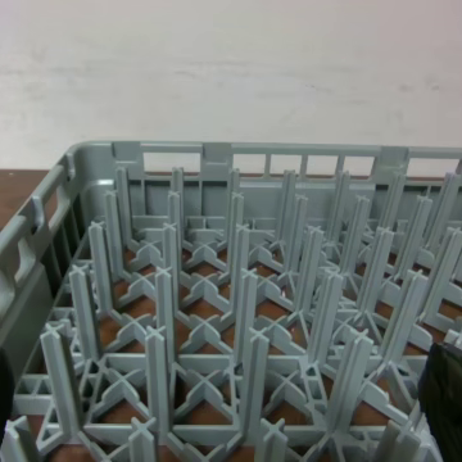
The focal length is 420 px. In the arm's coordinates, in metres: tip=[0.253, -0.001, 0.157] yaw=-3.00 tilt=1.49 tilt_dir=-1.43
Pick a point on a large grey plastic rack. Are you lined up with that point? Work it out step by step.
Large grey plastic rack: at (205, 252)
Going straight down, the gripper lands: below the picture
Gap right in the picture ≈ -0.006 m
Gap up in the picture ≈ 0.286 m
Picture right, in the arm's axes = (cos(yaw), sin(yaw)) = (cos(-3.00), sin(-3.00)) = (-0.990, -0.141)
Picture up, in the arm's axes = (-sin(yaw), cos(yaw)) = (0.141, -0.990)
Move = gap right * picture right + gap up * picture up = -0.006 * (-0.990, -0.141) + 0.286 * (0.141, -0.990) = (0.046, -0.282) m
Goal = tip + move = (0.253, -0.001) + (0.046, -0.282) = (0.299, -0.283) m
Distance to move = sqrt(0.046^2 + (-0.282)^2) = 0.286 m
Lined up (within 0.02 m)? 0.286 >= 0.02, so no
